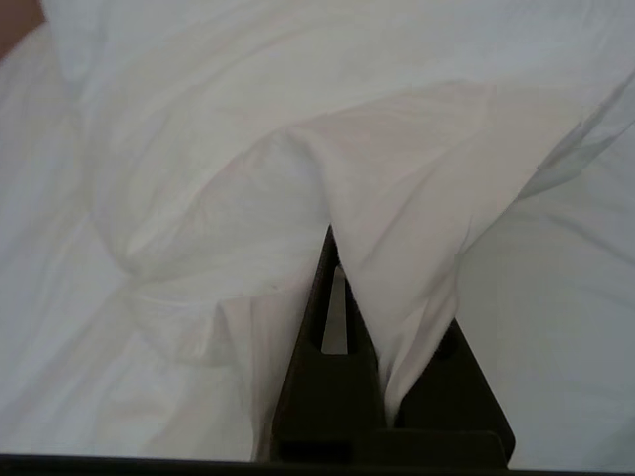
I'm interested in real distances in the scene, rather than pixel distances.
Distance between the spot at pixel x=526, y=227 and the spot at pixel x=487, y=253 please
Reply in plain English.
Looks like 3.8cm.
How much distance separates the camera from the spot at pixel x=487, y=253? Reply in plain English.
The depth is 35.7cm.
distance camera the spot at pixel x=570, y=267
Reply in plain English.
Roughly 32.4cm.
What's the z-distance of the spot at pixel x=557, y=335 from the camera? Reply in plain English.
It's 31.1cm away.
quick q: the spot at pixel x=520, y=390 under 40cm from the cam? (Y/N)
Y
